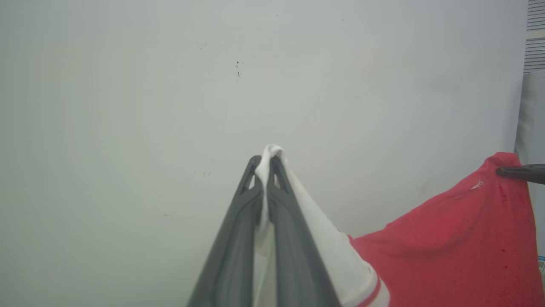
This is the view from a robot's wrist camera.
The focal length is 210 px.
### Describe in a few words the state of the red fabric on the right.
Held up and draped

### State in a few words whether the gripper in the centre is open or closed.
Closed on white fabric

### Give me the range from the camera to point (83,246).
About 467 mm.

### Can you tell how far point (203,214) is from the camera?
About 532 mm.

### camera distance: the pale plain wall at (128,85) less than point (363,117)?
Yes.

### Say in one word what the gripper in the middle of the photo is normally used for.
Grasping

